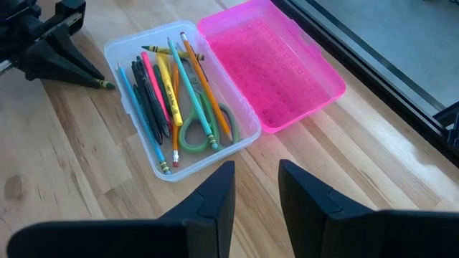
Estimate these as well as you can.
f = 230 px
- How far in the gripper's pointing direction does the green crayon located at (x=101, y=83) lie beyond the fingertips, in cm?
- About 22.0cm
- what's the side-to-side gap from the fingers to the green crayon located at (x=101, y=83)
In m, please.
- Left: 0.189m
